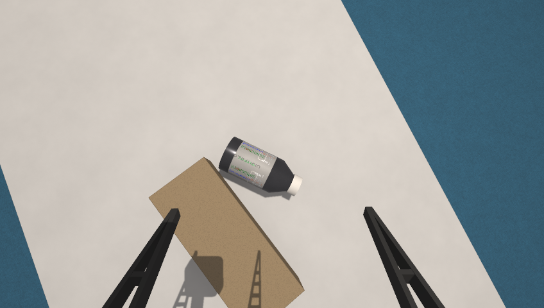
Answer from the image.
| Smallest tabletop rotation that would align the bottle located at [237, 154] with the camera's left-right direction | 26° |
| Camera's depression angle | 81° |
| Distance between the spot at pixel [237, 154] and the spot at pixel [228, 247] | 12 centimeters |
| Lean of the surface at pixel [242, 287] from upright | 90° |
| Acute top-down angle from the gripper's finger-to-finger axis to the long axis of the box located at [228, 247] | 52° |
